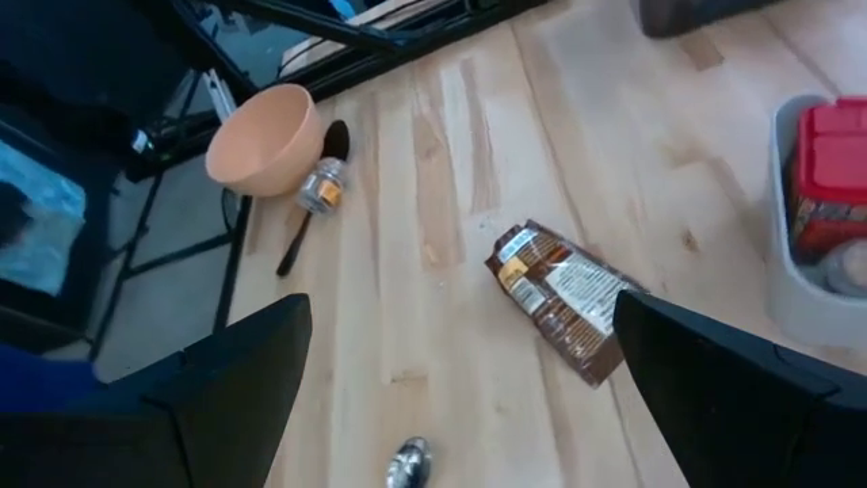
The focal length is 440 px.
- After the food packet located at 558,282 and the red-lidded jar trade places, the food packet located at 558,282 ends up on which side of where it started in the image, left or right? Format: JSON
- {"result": "right"}
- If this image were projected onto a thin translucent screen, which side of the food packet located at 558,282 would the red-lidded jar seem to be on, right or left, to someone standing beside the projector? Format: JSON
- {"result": "right"}
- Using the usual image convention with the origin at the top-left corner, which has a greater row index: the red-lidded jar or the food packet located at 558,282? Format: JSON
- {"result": "the food packet"}
